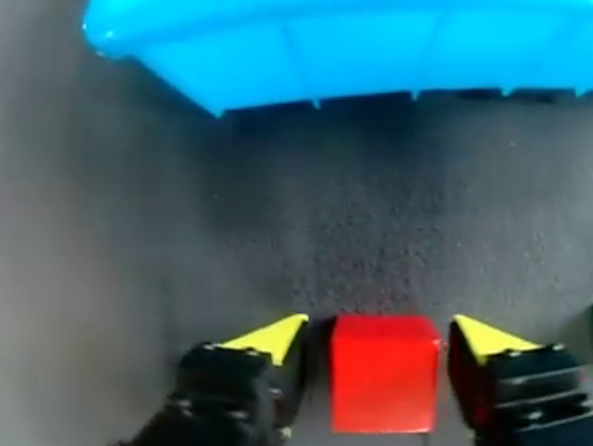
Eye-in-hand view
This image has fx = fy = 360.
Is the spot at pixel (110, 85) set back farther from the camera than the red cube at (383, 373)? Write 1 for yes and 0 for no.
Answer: 1
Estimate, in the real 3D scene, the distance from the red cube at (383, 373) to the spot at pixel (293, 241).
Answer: around 2.1 in
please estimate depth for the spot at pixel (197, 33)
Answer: around 2.6 in
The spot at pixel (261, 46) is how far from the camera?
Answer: around 3.0 in
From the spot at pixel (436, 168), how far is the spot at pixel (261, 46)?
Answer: around 2.8 in
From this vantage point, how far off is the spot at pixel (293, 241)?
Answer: around 4.8 in
